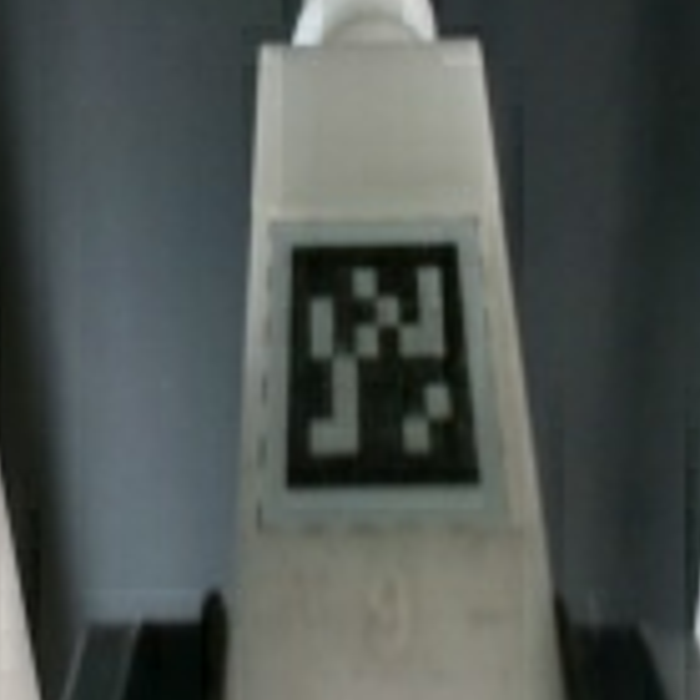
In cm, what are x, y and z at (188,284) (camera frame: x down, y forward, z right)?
(-0.8, 18.1, -3.7)

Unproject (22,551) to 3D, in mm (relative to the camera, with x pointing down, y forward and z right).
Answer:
(29, 203, -83)

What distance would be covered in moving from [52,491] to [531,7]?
0.430 feet

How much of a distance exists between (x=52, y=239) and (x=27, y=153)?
0.012m

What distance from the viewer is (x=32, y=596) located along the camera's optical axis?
8.13 inches

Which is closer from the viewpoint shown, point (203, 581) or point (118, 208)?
point (118, 208)

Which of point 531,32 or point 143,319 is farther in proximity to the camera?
point 143,319

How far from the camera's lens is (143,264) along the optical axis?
180mm

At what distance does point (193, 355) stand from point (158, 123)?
3.3 centimetres

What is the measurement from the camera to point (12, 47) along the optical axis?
0.552 ft

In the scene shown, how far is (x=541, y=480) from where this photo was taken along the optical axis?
0.192m

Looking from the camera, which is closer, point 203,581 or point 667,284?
point 667,284

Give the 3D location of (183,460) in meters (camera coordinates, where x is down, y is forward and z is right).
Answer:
(0.015, 0.195, -0.041)

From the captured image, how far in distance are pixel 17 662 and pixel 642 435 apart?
0.156m

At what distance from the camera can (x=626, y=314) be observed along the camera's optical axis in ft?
0.589

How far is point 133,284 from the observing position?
18.2 cm

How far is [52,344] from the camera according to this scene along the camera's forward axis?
0.187 metres

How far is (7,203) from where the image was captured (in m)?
0.178

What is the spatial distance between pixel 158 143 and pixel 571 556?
0.113 metres

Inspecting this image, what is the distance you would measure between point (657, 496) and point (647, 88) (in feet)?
0.187

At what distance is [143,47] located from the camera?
6.58 inches
